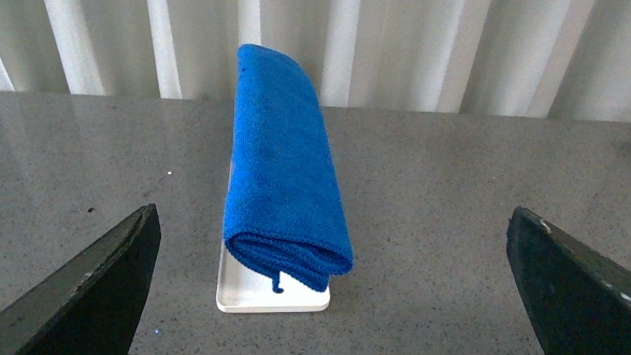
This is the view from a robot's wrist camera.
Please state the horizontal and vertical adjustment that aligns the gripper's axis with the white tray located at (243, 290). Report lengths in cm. Left 5 cm, then down 26 cm
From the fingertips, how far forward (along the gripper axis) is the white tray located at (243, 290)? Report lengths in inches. Around 8 in
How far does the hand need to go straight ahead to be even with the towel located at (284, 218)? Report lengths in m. Around 0.16 m
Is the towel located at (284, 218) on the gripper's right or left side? Left
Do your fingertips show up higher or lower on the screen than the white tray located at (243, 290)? Higher
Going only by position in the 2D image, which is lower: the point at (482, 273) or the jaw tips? The point at (482, 273)
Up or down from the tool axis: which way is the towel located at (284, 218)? Down
